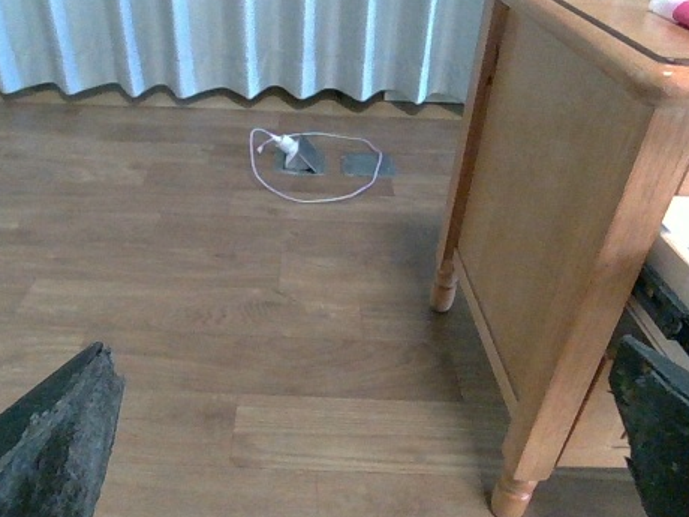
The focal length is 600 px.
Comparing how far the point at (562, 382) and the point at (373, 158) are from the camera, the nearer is the point at (562, 382).
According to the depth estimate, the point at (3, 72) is 1.6m from the camera.
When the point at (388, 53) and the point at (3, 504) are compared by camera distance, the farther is the point at (388, 53).
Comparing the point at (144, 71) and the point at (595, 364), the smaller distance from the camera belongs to the point at (595, 364).
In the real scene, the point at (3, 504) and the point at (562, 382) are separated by 0.5m, point to point.
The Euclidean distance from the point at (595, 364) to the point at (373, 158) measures 1.0m.
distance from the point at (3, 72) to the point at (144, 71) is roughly 0.4m
